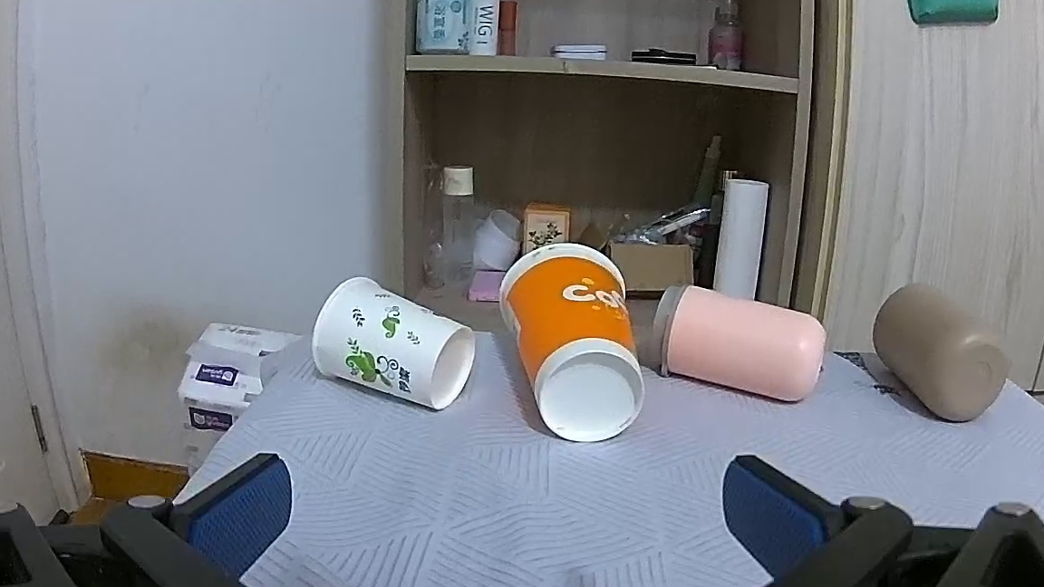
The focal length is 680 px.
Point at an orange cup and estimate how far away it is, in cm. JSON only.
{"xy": [564, 297], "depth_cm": 42.7}
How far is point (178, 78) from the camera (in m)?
1.126
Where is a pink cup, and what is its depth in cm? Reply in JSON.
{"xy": [715, 338], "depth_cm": 45.0}
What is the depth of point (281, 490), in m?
0.132
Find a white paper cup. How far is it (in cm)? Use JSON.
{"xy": [372, 338], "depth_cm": 40.8}
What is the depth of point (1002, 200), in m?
0.688
